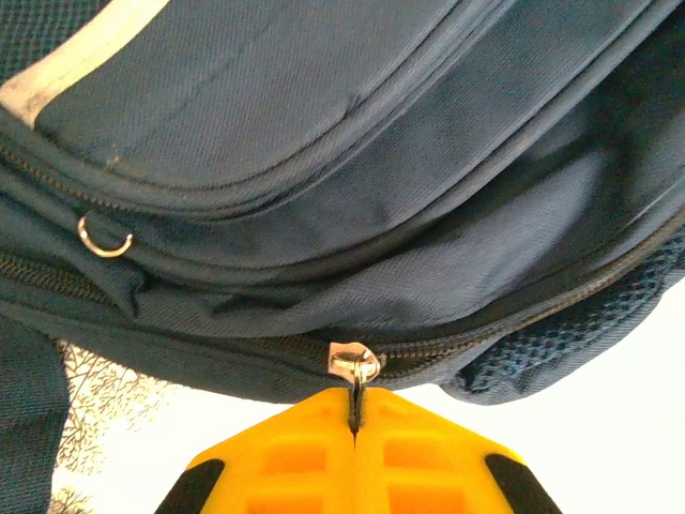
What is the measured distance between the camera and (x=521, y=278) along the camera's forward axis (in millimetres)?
140

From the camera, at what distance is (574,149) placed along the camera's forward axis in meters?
0.135

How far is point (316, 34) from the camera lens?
109mm

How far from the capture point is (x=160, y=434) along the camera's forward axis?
0.157 metres

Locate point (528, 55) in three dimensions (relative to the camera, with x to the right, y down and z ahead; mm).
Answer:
(53, -59, 120)

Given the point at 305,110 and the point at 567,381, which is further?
the point at 567,381

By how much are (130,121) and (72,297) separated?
63mm

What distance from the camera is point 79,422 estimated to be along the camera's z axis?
152 mm

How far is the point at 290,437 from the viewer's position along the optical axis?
70 mm

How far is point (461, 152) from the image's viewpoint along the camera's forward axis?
122 millimetres

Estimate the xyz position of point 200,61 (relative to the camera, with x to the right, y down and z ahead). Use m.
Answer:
(-0.039, -0.052, 0.110)

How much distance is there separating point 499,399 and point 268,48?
151 mm

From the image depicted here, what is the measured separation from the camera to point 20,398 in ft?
0.476

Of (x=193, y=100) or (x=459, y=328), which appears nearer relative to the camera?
(x=193, y=100)

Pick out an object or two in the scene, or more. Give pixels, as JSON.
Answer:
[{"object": "small metal ring", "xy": [103, 241]}]

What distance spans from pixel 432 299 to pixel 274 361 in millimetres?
56

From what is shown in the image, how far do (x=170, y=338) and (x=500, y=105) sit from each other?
12.6 centimetres

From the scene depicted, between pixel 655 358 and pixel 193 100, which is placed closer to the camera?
pixel 193 100
